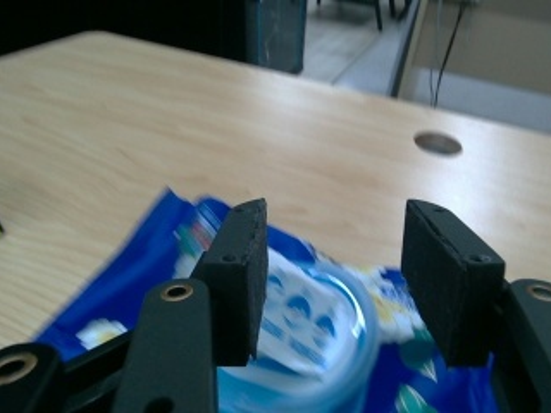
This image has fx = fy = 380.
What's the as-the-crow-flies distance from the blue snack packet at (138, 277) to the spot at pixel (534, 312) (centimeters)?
17.4 centimeters.
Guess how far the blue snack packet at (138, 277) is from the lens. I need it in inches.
7.5 inches.
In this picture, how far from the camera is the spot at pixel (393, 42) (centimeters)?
265.5 centimeters.
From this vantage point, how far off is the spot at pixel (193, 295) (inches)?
2.7 inches.
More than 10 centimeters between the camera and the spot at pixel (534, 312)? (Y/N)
N.
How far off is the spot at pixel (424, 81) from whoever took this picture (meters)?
1.511 meters.
